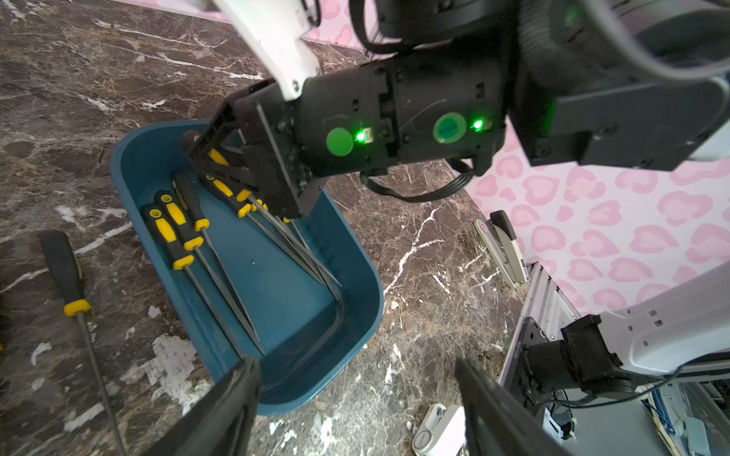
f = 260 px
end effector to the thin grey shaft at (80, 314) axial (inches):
3.0
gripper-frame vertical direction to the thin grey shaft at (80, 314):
down
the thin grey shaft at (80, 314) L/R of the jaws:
left
